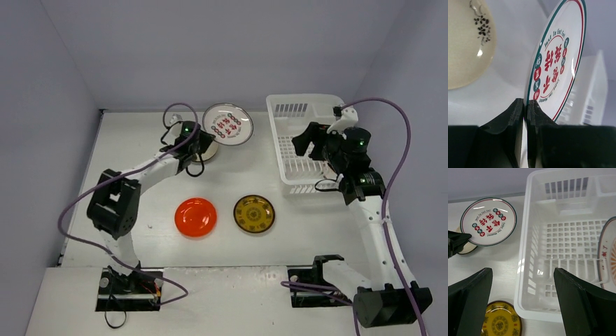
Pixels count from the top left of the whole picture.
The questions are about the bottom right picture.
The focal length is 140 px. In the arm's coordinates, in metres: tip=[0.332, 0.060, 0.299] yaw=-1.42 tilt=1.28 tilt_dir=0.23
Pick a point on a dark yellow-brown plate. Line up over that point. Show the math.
Dark yellow-brown plate: at (501, 322)
Going straight down, the gripper lands at: (549, 297)
Error right in the picture ≈ -0.151 m
Error up in the picture ≈ -0.069 m
Picture right, in the arm's axes = (cos(yaw), sin(yaw)) = (cos(-1.42), sin(-1.42)) = (0.150, -0.989)
Picture up, in the arm's axes = (-sin(yaw), cos(yaw)) = (0.989, 0.150)
Move = error right × picture right + error up × picture up = -0.151 × (0.150, -0.989) + (-0.069) × (0.989, 0.150) = (-0.091, 0.139) m
New position = tip + move = (0.332, 0.060) + (-0.091, 0.139) = (0.241, 0.199) m
Distance to move = √((-0.091)² + 0.139²) = 0.166 m
Lined up before moving (within 0.02 m)? 0.166 ≥ 0.02, so no
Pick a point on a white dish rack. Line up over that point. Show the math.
White dish rack: at (531, 238)
Going straight down, the gripper lands at: (549, 297)
Error right in the picture ≈ -0.029 m
Error up in the picture ≈ 0.144 m
Picture right, in the arm's axes = (cos(yaw), sin(yaw)) = (cos(-1.42), sin(-1.42)) = (0.150, -0.989)
Picture up, in the arm's axes = (-sin(yaw), cos(yaw)) = (0.989, 0.150)
Move = error right × picture right + error up × picture up = -0.029 × (0.150, -0.989) + 0.144 × (0.989, 0.150) = (0.138, 0.050) m
New position = tip + move = (0.332, 0.060) + (0.138, 0.050) = (0.470, 0.110) m
Distance to move = √(0.138² + 0.050²) = 0.147 m
Lined up before moving (within 0.02 m)? 0.147 ≥ 0.02, so no
